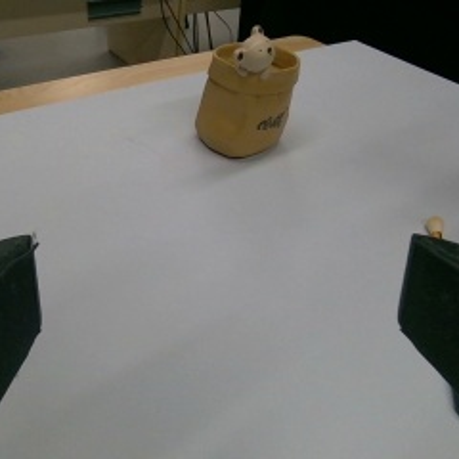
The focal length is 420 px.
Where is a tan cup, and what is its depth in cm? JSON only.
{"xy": [241, 117], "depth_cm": 34.1}
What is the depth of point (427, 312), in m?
0.09
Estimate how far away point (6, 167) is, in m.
0.34
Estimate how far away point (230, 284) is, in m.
0.26
